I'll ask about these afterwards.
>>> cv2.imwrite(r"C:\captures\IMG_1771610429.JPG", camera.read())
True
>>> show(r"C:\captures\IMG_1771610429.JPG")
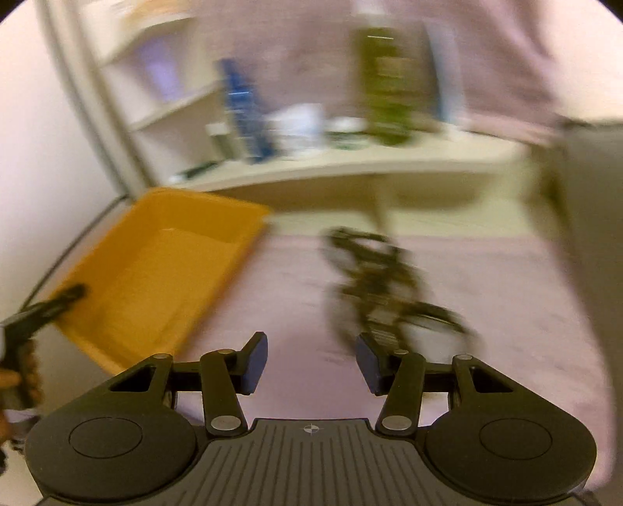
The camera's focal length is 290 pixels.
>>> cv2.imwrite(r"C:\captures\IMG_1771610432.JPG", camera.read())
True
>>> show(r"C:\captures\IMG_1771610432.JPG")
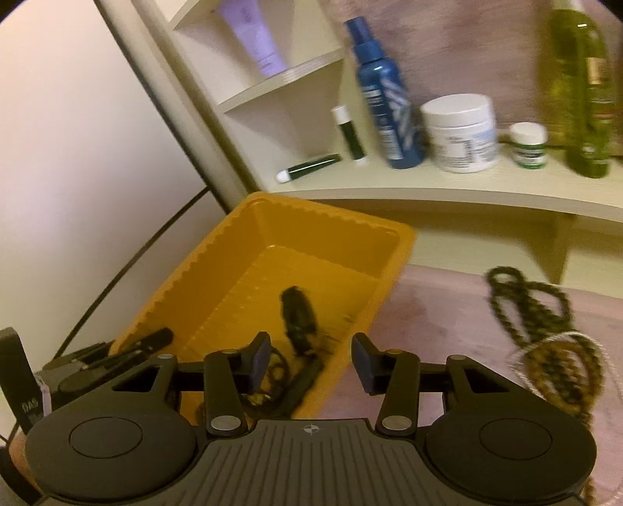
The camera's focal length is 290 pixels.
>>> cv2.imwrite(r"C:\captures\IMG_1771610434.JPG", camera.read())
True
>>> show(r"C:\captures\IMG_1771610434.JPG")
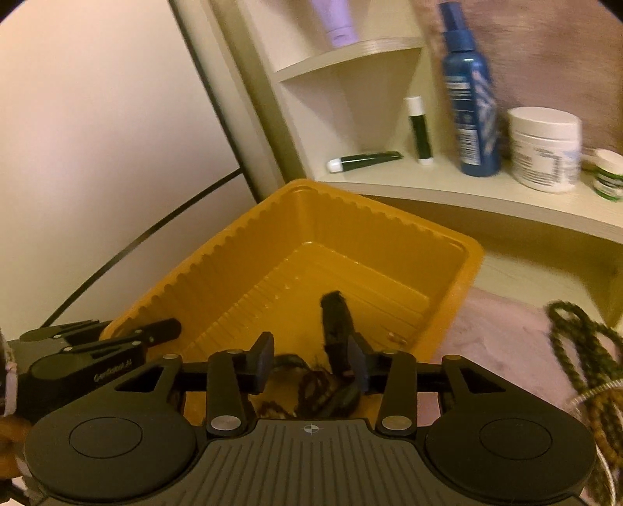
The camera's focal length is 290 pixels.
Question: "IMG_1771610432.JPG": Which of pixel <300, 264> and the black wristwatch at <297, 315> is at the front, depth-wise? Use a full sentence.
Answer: Weighing pixel <300, 264> against the black wristwatch at <297, 315> for camera distance, the nearer is the black wristwatch at <297, 315>.

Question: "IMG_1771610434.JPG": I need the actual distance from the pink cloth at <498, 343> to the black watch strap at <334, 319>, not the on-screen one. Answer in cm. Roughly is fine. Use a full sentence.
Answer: The pink cloth at <498, 343> and the black watch strap at <334, 319> sit about 14 cm from each other.

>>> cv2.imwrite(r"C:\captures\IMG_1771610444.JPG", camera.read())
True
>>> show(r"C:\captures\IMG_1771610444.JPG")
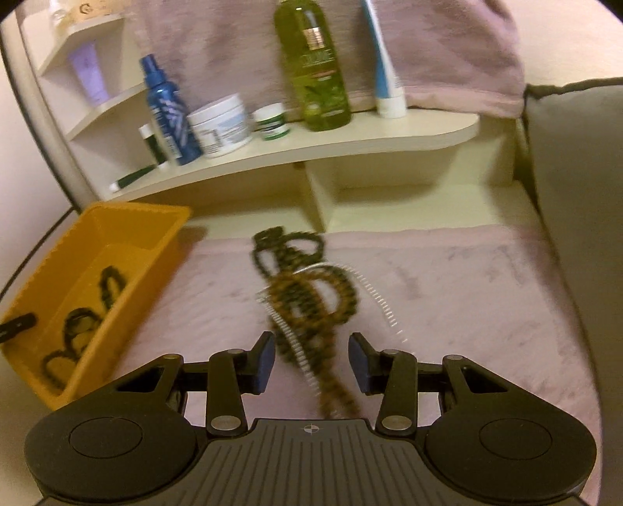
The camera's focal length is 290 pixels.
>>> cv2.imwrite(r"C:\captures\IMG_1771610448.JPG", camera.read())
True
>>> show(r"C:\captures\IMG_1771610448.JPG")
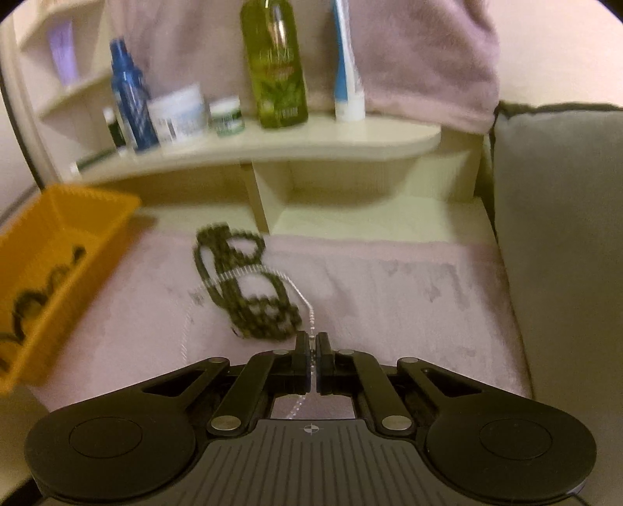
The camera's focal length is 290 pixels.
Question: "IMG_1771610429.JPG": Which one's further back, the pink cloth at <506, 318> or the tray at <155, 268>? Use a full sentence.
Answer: Looking at the pink cloth at <506, 318> and the tray at <155, 268>, the one further back is the tray.

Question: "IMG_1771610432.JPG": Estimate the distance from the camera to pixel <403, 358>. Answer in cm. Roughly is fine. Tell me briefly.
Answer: Looking through the camera, pixel <403, 358> is about 9 cm away.

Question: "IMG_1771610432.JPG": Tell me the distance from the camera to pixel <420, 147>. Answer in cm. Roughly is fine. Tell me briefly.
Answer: The camera's distance to pixel <420, 147> comes out to 26 cm.

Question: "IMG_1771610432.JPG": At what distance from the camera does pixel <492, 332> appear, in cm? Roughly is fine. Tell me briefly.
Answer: Pixel <492, 332> appears at a camera distance of 21 cm.

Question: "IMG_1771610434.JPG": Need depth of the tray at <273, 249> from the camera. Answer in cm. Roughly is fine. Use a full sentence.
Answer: The tray at <273, 249> appears at a camera distance of 32 cm.

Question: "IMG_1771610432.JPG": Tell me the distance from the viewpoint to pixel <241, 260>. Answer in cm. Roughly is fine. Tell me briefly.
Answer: In camera coordinates, pixel <241, 260> has a depth of 36 cm.

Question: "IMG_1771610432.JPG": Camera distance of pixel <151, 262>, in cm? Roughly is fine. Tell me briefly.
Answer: The distance from the camera to pixel <151, 262> is 48 cm.

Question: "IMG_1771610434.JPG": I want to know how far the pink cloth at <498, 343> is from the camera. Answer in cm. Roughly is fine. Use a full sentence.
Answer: The camera is separated from the pink cloth at <498, 343> by 20 cm.

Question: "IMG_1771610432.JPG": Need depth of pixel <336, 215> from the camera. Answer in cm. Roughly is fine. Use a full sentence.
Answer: By my estimate, pixel <336, 215> is 31 cm from the camera.

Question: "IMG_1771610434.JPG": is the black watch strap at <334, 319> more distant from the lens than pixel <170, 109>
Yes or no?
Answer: no

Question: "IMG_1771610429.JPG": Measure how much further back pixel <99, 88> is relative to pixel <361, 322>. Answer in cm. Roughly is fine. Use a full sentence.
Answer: The offset in depth of pixel <99, 88> relative to pixel <361, 322> is 14 cm.

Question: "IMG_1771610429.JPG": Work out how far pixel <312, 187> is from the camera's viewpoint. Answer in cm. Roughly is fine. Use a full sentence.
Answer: By my estimate, pixel <312, 187> is 46 cm from the camera.

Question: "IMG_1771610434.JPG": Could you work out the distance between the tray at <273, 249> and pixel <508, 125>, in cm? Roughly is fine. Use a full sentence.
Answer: In the real scene, the tray at <273, 249> and pixel <508, 125> are separated by 27 cm, point to point.

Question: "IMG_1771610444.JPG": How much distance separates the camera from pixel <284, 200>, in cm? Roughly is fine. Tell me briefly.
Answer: Along the camera's viewing axis, pixel <284, 200> is 39 cm out.

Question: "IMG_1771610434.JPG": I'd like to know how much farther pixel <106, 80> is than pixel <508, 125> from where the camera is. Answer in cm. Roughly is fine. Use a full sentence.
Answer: From the viewpoint, pixel <106, 80> is farther than pixel <508, 125> by approximately 10 cm.

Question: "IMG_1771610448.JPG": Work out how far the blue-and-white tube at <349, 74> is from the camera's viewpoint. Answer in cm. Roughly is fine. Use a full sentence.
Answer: The camera depth at the blue-and-white tube at <349, 74> is 21 cm.

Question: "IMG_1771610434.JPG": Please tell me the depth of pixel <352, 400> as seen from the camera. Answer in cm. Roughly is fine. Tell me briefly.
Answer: The camera's distance to pixel <352, 400> comes out to 20 cm.

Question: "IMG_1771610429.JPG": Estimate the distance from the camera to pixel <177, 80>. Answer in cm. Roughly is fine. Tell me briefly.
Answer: The picture puts pixel <177, 80> at a depth of 33 cm.

